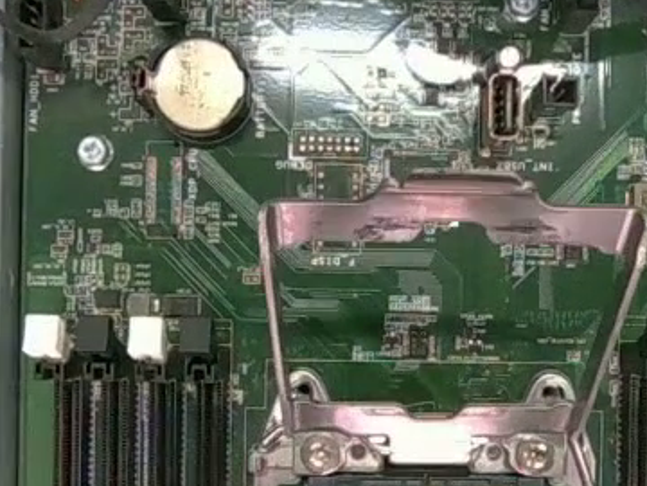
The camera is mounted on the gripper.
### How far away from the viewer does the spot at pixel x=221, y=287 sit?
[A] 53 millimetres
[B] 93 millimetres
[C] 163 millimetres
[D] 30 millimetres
C

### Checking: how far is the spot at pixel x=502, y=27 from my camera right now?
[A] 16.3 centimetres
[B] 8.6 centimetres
A

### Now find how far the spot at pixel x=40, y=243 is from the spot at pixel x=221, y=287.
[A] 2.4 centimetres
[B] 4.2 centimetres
B

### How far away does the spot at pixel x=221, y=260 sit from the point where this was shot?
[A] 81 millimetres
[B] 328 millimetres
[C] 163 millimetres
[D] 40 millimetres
C

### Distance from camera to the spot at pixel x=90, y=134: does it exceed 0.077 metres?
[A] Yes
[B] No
A

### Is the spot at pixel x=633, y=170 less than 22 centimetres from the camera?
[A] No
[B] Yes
B

